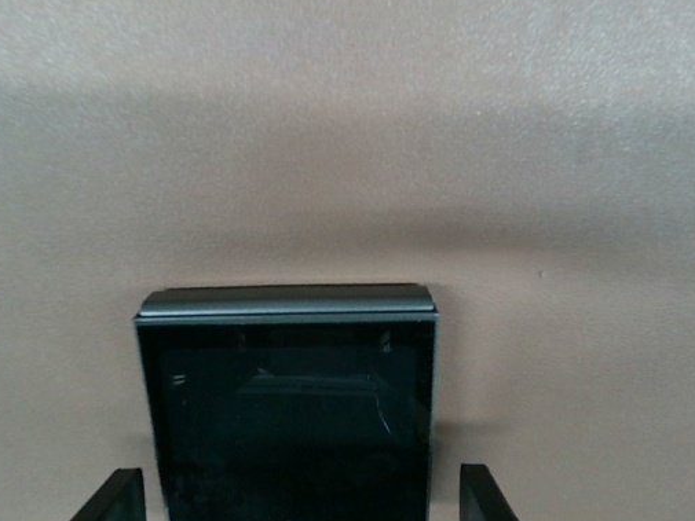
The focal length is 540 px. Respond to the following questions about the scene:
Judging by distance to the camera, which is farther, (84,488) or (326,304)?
(84,488)

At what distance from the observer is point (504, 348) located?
143mm

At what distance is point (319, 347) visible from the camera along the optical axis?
12.5 cm

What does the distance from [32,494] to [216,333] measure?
3.41 inches

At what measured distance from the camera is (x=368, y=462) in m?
0.134

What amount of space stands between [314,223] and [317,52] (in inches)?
1.55

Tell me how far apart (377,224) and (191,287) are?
0.050 meters

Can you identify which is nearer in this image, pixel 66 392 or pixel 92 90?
pixel 92 90

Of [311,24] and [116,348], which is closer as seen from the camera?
[311,24]

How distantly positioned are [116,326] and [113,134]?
0.162ft

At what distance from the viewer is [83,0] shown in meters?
0.117

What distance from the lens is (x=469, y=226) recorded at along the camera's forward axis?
134 mm

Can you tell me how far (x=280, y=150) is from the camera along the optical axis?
12.7cm

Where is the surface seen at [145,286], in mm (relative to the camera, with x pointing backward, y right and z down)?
(-136, -52, 7)

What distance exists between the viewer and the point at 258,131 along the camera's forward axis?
0.126 m

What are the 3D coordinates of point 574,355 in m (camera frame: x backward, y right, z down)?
(-0.144, 0.061, 0.026)

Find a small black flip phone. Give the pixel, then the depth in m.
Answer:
[291, 426], 0.131 m

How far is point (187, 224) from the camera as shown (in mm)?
132
